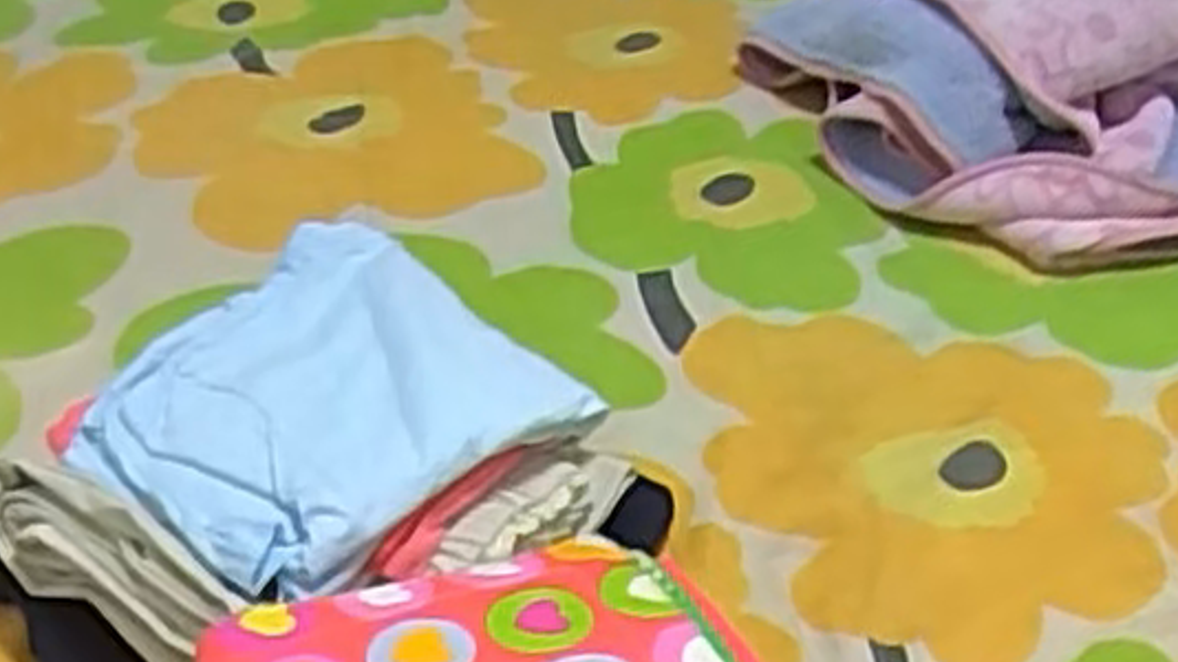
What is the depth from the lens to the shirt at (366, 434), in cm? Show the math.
Edges: (61, 458), (606, 406)
Physical span parallel to the image plane: about 30.0 cm
Span in pixels = sqrt((606 - 61)^2 + (458 - 406)^2) = 547 px
Focal length: about 1540 px
Depth = focal length * physical span / span in pixels = 1540 * 30.0 / 547 = 84.5 cm
